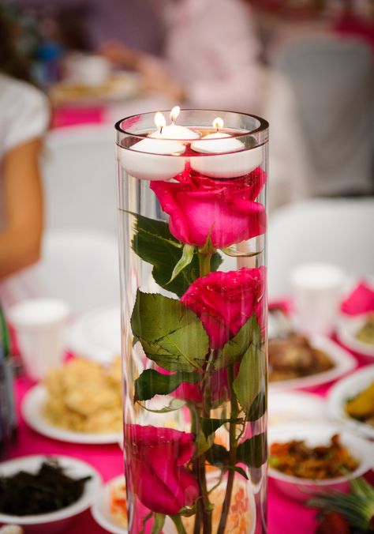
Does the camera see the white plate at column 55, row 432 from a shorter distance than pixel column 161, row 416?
no

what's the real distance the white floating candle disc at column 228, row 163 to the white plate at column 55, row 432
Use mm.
450 mm

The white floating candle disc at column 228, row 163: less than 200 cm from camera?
yes

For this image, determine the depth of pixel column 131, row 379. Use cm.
Estimated at 97.2 cm.

